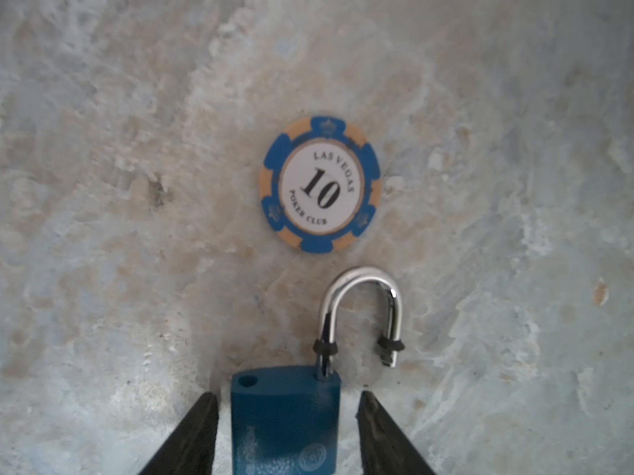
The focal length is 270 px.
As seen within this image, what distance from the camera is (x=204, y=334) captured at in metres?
0.09

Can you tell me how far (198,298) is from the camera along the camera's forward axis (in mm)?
85

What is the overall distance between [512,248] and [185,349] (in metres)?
0.13

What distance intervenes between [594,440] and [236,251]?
189 millimetres

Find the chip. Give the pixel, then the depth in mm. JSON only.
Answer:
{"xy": [321, 185], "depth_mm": 90}

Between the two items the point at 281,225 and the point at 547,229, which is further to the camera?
the point at 547,229

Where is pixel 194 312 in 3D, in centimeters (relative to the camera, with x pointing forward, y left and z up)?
(8.5, 4.2, -2.4)

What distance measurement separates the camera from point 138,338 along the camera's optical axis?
81 mm

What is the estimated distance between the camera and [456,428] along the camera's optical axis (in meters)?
0.12

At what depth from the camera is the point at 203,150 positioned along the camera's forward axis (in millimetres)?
80

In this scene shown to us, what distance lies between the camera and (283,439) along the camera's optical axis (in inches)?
3.26

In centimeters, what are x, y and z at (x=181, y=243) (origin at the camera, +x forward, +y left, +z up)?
(8.1, 4.4, -0.2)

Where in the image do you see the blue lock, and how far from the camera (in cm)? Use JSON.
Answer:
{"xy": [285, 420], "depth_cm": 8.3}

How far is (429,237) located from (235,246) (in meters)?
0.07

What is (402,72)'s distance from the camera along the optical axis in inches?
3.68

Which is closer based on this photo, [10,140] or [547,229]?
[10,140]

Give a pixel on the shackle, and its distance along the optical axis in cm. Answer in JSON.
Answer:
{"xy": [361, 279], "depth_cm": 9.7}

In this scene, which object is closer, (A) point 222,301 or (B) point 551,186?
(A) point 222,301

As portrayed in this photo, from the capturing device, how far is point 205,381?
0.292ft

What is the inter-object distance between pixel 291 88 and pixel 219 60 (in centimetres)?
2.2
